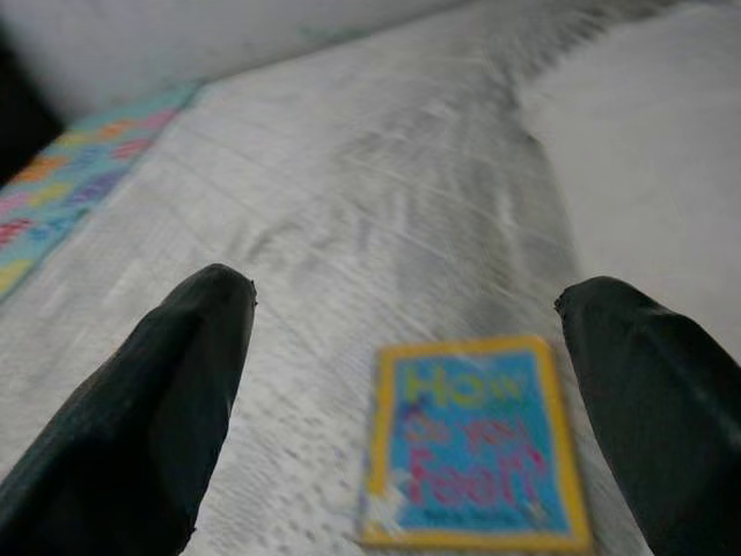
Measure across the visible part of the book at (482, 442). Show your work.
Physical span ≈ 16.7 cm
Opposite edges: (371, 440), (571, 444)
Span in the image = sqrt((571 - 371)^2 + (444 - 440)^2) = 200 px
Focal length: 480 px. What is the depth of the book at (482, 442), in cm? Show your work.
Distance from the camera = focal length * physical span / span in the image = 480 * 16.7 / 200 = 40.1 cm
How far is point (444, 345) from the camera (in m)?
0.481
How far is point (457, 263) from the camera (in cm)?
57.3
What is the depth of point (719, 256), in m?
0.303
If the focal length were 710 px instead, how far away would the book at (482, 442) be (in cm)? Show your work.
Distance from the camera = focal length * physical span / span in the image = 710 * 16.7 / 200 = 59.3 cm
